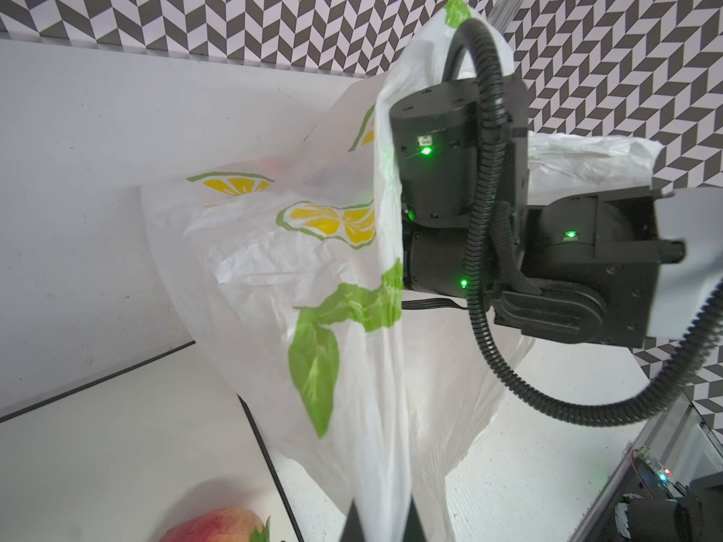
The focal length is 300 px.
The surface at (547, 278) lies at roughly 15.4 cm from the camera.
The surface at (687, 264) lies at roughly 12.1 cm from the camera.
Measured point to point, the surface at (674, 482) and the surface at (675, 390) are 45.6 cm apart.
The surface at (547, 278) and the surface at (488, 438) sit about 25.2 cm from each other.
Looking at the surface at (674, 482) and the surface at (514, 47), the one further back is the surface at (514, 47).
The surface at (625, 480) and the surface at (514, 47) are 73.2 cm apart.
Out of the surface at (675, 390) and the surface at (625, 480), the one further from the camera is the surface at (625, 480).
